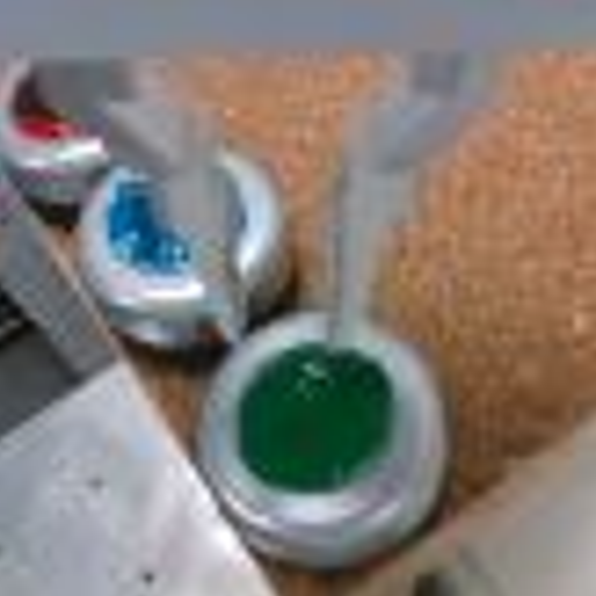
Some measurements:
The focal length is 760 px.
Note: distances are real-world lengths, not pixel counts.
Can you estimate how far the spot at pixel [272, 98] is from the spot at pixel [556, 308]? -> 0.145 meters
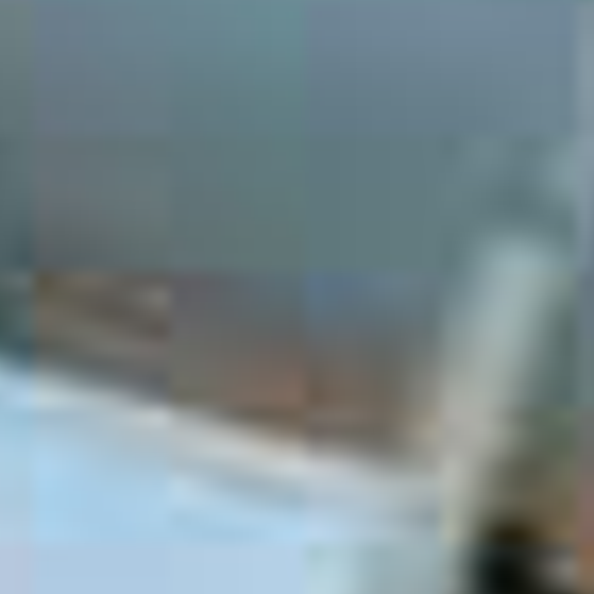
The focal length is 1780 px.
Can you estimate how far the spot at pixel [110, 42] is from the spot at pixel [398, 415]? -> 0.130 meters
